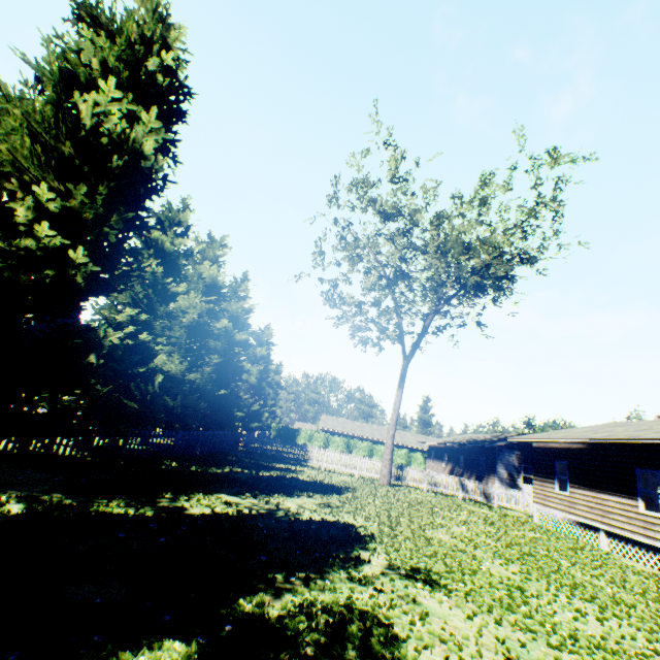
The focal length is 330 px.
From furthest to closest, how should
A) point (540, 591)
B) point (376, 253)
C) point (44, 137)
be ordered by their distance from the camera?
1. point (376, 253)
2. point (44, 137)
3. point (540, 591)

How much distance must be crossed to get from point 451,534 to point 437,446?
34.5 meters

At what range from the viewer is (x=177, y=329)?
1722 centimetres

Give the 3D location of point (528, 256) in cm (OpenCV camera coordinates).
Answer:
(1383, -514, 2298)

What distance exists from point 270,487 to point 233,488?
1658 millimetres

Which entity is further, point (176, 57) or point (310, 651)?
point (176, 57)

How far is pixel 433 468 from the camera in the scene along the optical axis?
4278 cm

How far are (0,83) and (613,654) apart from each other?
15474 millimetres

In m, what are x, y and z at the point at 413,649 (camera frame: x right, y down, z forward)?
(1.01, 3.88, 4.01)

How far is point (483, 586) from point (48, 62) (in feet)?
47.9

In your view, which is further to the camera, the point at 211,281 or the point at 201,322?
the point at 211,281

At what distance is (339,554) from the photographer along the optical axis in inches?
260

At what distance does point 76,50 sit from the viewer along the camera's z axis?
8.51m

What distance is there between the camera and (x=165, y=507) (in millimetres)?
7113

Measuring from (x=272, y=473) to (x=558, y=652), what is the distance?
12708 millimetres

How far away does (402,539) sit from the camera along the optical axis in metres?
8.86

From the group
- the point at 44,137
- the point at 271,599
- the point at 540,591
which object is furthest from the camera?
the point at 44,137

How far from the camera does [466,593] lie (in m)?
6.04

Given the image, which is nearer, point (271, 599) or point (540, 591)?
point (271, 599)

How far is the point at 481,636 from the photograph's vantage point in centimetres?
466

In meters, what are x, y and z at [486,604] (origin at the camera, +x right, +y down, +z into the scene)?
(2.69, 4.73, 5.68)

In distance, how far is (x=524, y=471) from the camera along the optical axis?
3669 centimetres

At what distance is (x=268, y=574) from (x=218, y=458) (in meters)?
13.6
